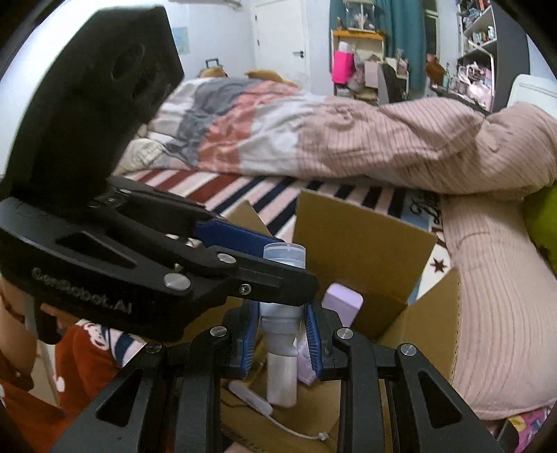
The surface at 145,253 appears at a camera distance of 5.9 cm.
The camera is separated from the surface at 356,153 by 39.0 cm.
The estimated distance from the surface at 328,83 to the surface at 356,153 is 272.7 cm.
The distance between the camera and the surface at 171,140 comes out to 64.0 cm.
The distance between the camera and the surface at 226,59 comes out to 211.8 cm.
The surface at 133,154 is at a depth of 60.3 cm.
